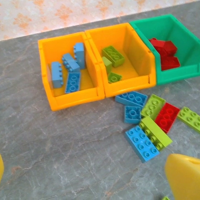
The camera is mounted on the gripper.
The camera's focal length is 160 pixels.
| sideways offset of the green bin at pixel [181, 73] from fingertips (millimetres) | right by 223 |
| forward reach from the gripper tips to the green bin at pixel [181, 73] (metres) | 0.296 |
